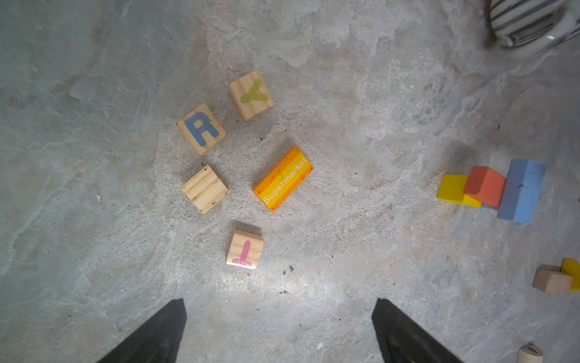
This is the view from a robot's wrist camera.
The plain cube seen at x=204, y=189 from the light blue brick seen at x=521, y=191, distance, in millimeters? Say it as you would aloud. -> Three hundred twelve millimetres.
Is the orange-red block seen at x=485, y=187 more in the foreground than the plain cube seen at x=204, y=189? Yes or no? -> No.
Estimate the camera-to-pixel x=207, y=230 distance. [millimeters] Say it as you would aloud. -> One hundred ninety-eight millimetres.
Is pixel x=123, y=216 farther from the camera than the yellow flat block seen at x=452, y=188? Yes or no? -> No.
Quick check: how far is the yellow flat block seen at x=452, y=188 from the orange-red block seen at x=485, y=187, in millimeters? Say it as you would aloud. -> Thirty-two millimetres.
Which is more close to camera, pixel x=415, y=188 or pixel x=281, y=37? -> Pixel x=281, y=37.
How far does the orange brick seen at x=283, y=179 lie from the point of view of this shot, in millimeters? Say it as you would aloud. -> One hundred ninety-four millimetres.
